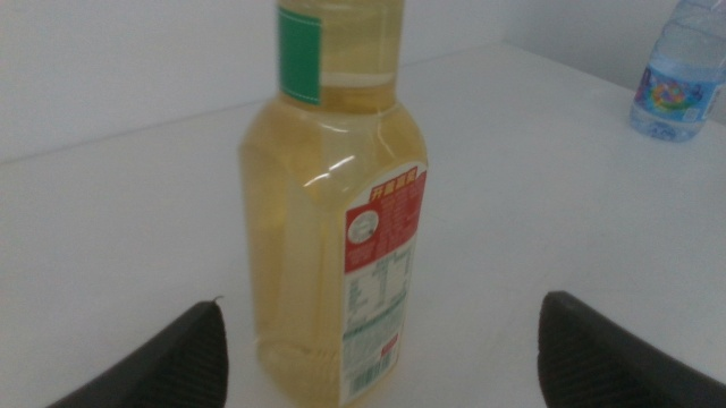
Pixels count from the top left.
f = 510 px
**Gripper-to-bottle at (x=330, y=215) alignment offset, please. I need it in cm. Reply in plain English.**
In the wrist camera view, aligning the jaws with the bottle at (x=330, y=215) takes a move of 1.5 cm to the left and 0.8 cm up.

**What's the approach-axis offset to the bottle at (x=330, y=215) from the fingertips (cm)? Reply in plain English.**
Counting only the direction the gripper points, the bottle at (x=330, y=215) is ahead of the jaw tips by 5.0 cm.

